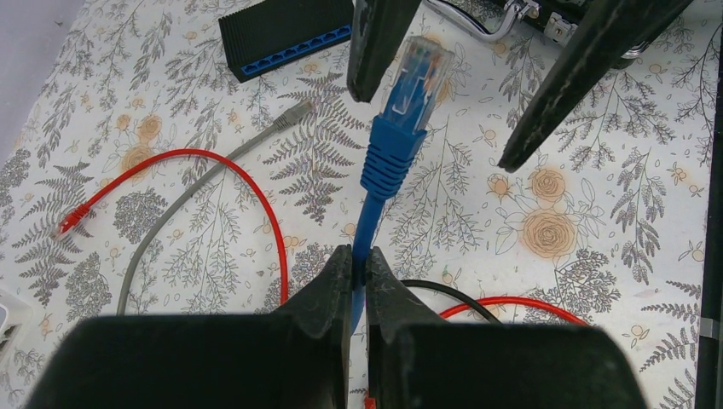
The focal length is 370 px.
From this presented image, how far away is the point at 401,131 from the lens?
94 mm

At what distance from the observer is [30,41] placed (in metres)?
0.44

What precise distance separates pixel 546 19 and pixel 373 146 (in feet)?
0.99

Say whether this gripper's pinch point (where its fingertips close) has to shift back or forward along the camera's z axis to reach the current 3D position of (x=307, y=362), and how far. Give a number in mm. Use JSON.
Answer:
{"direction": "back", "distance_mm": 102}

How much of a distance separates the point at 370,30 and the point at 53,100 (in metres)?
0.53

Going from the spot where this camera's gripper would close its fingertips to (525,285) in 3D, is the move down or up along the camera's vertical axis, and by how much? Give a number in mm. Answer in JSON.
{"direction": "down", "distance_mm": 43}

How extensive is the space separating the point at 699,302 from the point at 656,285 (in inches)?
1.09

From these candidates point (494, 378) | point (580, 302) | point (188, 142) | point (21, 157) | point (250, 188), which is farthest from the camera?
point (21, 157)

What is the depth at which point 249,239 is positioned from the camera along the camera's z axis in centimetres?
34.5

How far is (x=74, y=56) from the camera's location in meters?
0.45

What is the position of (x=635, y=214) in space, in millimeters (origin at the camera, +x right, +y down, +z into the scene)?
(215, 5, 286)

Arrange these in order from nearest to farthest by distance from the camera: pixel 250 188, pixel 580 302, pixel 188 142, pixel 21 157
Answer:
pixel 580 302
pixel 250 188
pixel 188 142
pixel 21 157

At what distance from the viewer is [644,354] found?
0.859 feet

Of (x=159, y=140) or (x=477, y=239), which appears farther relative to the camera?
(x=159, y=140)

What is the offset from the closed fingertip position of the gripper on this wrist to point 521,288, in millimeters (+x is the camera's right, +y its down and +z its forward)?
(127, 45, 140)

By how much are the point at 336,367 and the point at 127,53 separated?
51.5cm

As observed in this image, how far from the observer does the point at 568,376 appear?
0.101 ft

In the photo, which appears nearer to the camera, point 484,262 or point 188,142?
point 484,262

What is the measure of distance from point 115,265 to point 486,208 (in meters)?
0.36

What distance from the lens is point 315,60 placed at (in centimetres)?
38.1

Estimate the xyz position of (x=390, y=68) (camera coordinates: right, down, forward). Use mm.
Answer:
(27, -138, 361)

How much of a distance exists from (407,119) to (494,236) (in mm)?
236

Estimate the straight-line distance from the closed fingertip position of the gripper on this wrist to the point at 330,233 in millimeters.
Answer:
184

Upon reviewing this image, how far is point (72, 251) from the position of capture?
1.249ft

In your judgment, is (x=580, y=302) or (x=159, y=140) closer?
(x=580, y=302)

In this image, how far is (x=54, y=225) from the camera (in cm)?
39.4

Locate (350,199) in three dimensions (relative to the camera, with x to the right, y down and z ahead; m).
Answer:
(-0.011, -0.008, 0.335)
